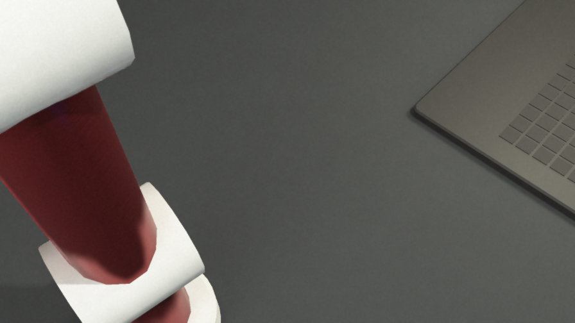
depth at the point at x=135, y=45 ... 720 mm.
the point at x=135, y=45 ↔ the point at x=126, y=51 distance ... 516 mm.
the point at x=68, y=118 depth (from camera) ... 245 mm.
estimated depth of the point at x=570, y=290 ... 528 mm.
